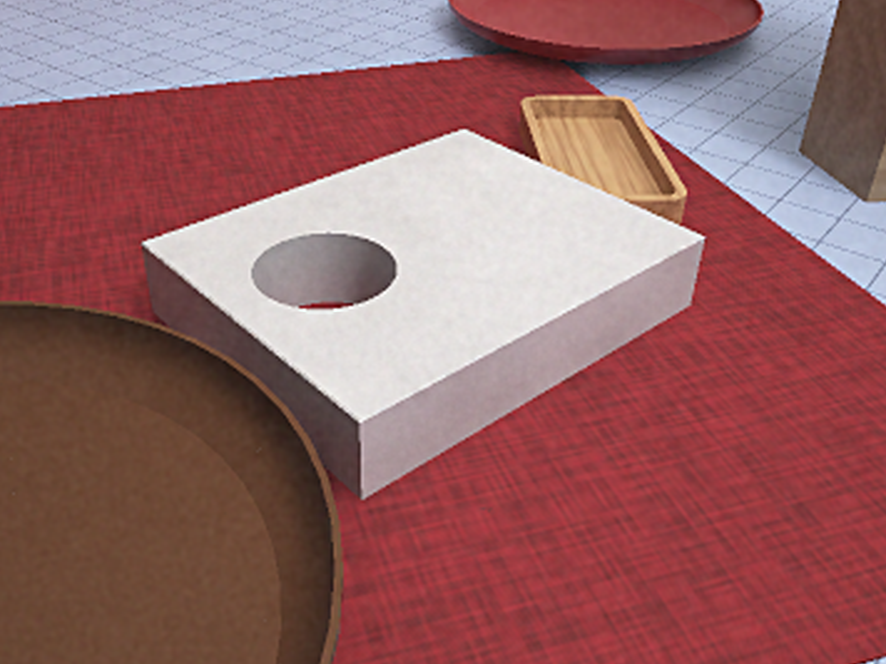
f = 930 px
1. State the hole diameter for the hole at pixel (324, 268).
approx. 1.5 in
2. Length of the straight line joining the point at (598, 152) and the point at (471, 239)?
approx. 4.5 in
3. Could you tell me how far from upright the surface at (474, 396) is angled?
approx. 0 deg
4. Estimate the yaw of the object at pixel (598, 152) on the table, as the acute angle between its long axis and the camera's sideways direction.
approx. 86 deg
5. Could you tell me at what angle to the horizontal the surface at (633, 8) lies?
approx. 0 deg
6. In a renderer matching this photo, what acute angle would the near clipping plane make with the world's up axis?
approx. 35 deg
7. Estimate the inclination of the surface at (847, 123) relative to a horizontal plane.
approx. 90 deg
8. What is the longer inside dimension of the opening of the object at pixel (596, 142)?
approx. 3.2 in
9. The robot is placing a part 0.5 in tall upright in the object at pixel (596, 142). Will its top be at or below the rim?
no
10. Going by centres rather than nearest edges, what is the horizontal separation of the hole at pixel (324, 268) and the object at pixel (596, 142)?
approx. 5.4 in
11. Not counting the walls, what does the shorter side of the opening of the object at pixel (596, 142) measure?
approx. 1.5 in
